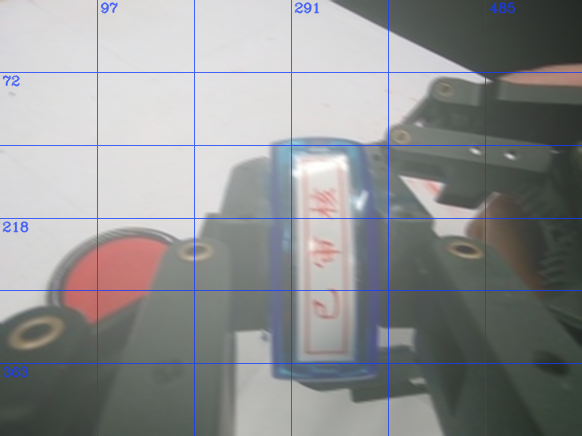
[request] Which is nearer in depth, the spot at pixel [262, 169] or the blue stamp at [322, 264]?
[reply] the blue stamp at [322, 264]
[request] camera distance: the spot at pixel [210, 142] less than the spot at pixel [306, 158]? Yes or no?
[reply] no
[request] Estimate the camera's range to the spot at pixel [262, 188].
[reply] ~99 mm
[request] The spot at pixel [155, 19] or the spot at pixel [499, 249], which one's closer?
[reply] the spot at pixel [499, 249]
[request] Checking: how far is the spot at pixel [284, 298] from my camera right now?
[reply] ~87 mm
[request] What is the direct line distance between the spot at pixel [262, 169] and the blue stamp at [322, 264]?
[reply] ~36 mm
